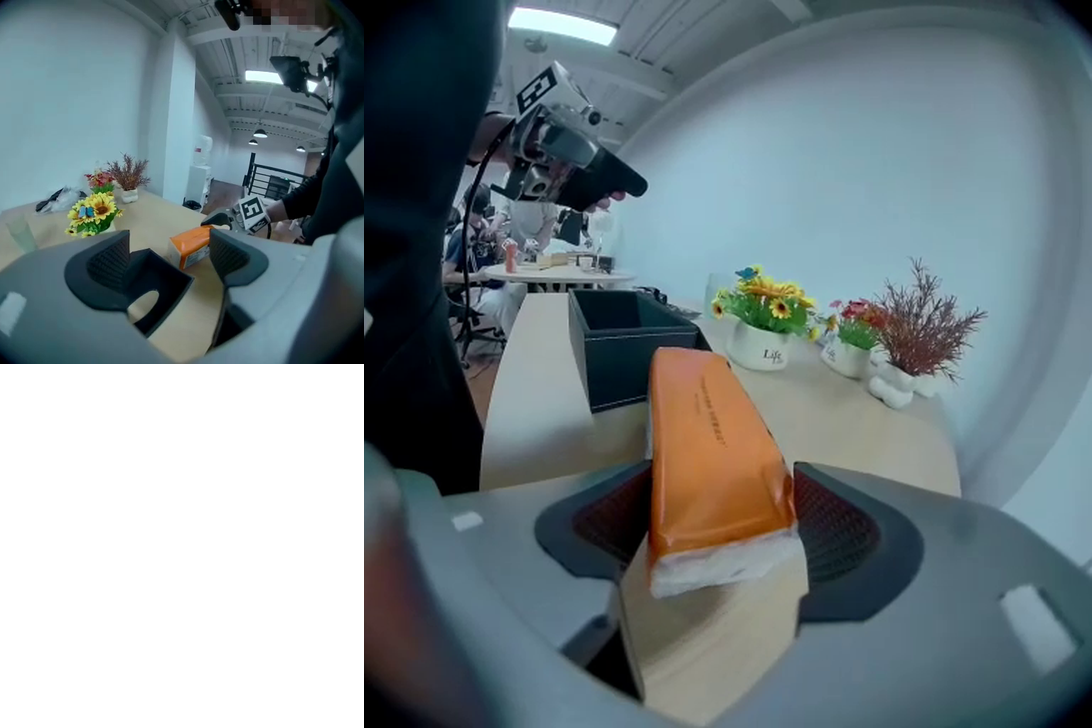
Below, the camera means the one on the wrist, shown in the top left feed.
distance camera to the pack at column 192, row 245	27.0 centimeters.
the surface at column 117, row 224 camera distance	40.1 centimeters.
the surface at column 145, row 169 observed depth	118.0 centimeters.
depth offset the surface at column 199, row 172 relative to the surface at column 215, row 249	155.7 centimeters.
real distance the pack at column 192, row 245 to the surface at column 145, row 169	106.4 centimeters.
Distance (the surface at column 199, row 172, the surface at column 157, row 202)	111.1 centimeters.
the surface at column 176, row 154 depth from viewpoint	117.1 centimeters.
